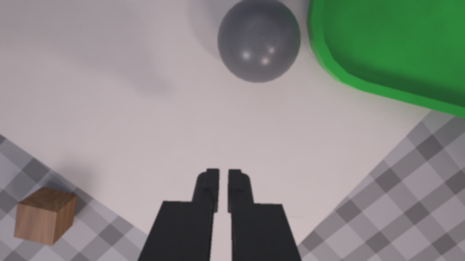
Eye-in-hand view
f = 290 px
Up or down in image to aim the jaws at the spot at x=157, y=43 - up
the block seen at x=45, y=215 forward separation from the fingertips along the gripper's axis - 5.6 centimetres
up/down move to align with the ball seen at x=259, y=40 (tool frame) - up: 7.5 centimetres
sideways and up-down TCP shift to the block seen at x=45, y=215 - left: 14.1 centimetres, then down: 5.6 centimetres
camera-to-ball seen at x=259, y=40 distance - 17.4 centimetres
the spot at x=113, y=63 vertical misalignment, end effector frame - up: 5.9 centimetres
jaw tips to the spot at x=157, y=43 forward along the approach axis - 8.9 centimetres
fingertips to the spot at x=113, y=63 along approach axis - 8.9 centimetres
